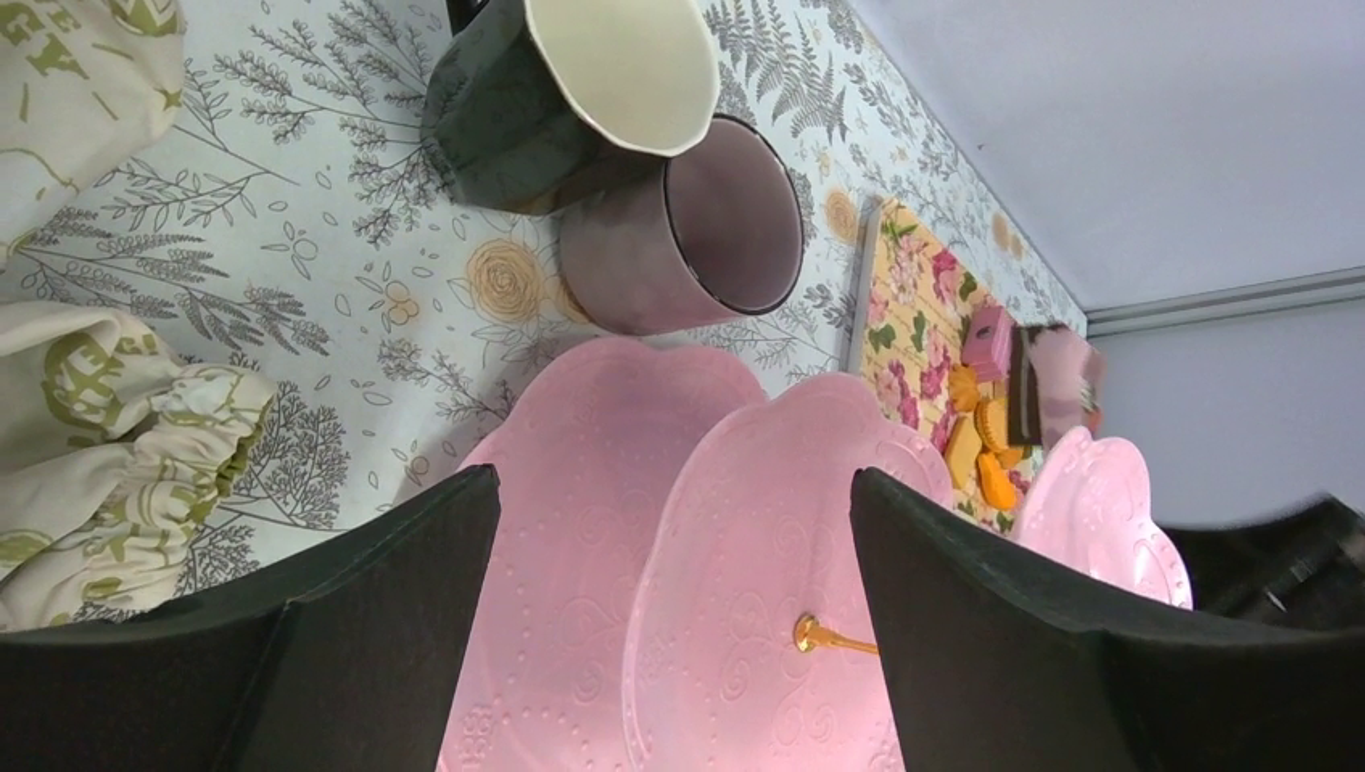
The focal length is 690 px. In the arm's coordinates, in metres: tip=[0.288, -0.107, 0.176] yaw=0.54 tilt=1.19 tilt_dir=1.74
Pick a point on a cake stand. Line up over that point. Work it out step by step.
Cake stand: at (757, 531)
Where the gripper would land: (393, 492)
Error right in the image ~ 0.093 m
Error up in the image ~ -0.014 m
Image right, in the arm's axes = (cos(yaw), sin(yaw)) = (cos(0.54), sin(0.54)) = (0.858, 0.514)
Image up, in the arm's axes = (-sin(yaw), cos(yaw)) = (-0.514, 0.858)
Move = error right * image right + error up * image up = 0.093 * (0.858, 0.514) + (-0.014) * (-0.514, 0.858) = (0.087, 0.036) m
New position = tip + move = (0.288, -0.107) + (0.087, 0.036) = (0.375, -0.071) m
Length of the move = sqrt(0.087**2 + 0.036**2) = 0.094 m
Lined up before the move (within 0.02 m)? 0.094 >= 0.02, so no
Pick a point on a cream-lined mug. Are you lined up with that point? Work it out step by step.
Cream-lined mug: at (531, 113)
Where the gripper would land: (393, 492)
Error right in the image ~ 0.002 m
Error up in the image ~ 0.122 m
Image right, in the arm's axes = (cos(yaw), sin(yaw)) = (cos(0.54), sin(0.54)) = (0.858, 0.514)
Image up, in the arm's axes = (-sin(yaw), cos(yaw)) = (-0.514, 0.858)
Move = error right * image right + error up * image up = 0.002 * (0.858, 0.514) + 0.122 * (-0.514, 0.858) = (-0.061, 0.106) m
New position = tip + move = (0.288, -0.107) + (-0.061, 0.106) = (0.227, -0.001) m
Length of the move = sqrt((-0.061)**2 + 0.106**2) = 0.122 m
Lined up (within 0.02 m)? 0.122 >= 0.02, so no
